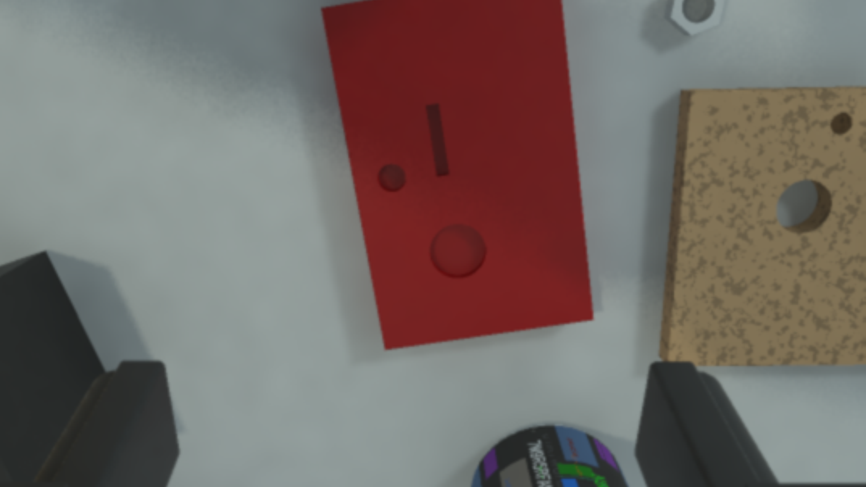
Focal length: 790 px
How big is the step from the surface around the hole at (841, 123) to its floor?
0.7 centimeters

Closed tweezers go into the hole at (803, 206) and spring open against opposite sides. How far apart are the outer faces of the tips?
2.3 centimeters

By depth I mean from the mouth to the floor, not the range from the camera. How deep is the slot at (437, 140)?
0.5 centimeters

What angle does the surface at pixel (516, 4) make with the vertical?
90 degrees

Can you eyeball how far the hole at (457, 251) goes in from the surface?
0.5 centimeters

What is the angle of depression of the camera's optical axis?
75 degrees

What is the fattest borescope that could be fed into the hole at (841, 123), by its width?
0.9 centimeters

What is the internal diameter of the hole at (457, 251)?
2.4 centimeters

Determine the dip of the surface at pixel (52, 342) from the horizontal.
90 degrees

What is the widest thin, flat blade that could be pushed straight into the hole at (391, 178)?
1.2 centimeters

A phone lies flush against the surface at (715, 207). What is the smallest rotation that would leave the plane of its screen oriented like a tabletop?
0 degrees

